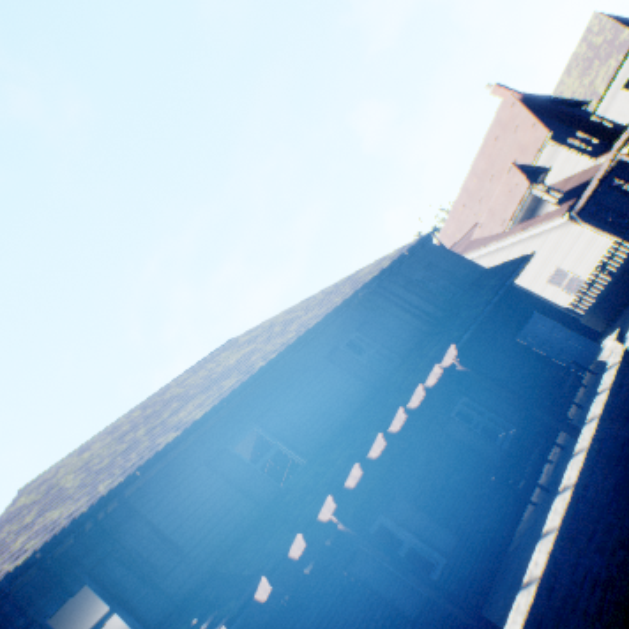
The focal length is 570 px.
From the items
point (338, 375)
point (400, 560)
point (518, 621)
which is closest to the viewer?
point (518, 621)

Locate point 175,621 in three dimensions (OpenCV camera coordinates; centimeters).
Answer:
(-235, 521, 893)

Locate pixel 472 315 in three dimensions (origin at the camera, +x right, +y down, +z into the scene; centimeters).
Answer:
(451, 14, 1699)

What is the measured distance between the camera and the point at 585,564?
622cm

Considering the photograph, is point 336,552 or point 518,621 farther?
point 336,552

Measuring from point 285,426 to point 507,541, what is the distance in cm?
550

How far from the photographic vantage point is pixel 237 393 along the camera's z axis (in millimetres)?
13173

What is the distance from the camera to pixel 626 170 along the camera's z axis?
3486 cm

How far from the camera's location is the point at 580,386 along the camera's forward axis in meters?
16.5

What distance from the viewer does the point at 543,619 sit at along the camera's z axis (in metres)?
5.56

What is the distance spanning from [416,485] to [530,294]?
419 inches

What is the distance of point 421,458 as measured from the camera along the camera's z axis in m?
13.6

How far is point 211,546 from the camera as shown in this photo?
10.4 meters

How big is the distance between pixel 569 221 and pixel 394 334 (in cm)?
1421

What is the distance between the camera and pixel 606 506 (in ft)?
22.9

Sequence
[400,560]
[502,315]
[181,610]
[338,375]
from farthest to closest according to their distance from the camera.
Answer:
[502,315] → [338,375] → [181,610] → [400,560]

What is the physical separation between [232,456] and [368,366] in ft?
16.8

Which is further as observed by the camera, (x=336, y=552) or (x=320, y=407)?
(x=320, y=407)

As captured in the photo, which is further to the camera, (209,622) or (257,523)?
(257,523)

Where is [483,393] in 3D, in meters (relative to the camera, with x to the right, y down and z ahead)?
(4.63, 2.28, 16.08)

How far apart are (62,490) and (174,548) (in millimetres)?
4095

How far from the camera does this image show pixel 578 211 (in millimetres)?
28206

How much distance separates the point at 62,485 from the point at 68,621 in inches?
125
